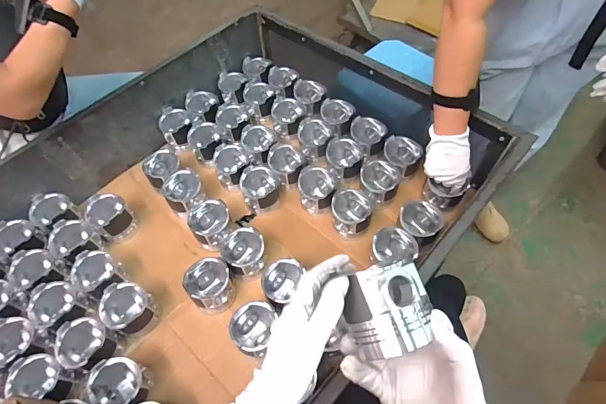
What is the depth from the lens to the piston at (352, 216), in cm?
75.1
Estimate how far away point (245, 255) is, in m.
0.68
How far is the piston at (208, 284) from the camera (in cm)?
68.3
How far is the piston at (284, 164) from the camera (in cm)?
82.9
